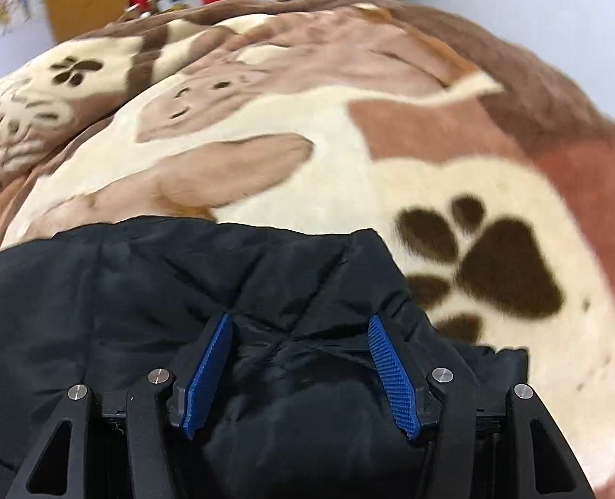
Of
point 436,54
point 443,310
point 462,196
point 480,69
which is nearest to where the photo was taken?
point 443,310

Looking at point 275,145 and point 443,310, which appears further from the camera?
point 275,145

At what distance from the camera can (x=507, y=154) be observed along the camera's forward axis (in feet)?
0.642

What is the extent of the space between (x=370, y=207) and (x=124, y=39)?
741mm

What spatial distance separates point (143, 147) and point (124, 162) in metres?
0.033

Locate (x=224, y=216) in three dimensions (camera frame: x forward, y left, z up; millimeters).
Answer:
(211, 62, 24)

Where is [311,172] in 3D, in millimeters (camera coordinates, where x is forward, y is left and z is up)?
(228, -3, 62)

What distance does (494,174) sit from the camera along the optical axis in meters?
0.189

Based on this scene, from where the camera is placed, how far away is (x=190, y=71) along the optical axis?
1.595 feet

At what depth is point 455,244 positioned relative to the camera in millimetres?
169

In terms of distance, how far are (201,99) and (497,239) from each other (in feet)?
1.353

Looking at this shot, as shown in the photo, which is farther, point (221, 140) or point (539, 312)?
point (221, 140)

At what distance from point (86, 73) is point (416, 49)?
63.5 centimetres

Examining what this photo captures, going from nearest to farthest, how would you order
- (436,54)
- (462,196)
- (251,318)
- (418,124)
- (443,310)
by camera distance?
(251,318)
(443,310)
(462,196)
(418,124)
(436,54)

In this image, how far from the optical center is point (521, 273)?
0.470 ft

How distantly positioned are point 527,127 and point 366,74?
0.725 feet

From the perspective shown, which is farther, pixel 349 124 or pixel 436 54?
pixel 436 54

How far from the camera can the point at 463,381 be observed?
0.068m

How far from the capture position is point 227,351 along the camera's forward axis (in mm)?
95

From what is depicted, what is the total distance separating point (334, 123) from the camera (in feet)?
0.864

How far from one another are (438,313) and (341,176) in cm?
12.6

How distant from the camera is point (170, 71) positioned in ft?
1.614

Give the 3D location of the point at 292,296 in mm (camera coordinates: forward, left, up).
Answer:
(117, 6, -19)
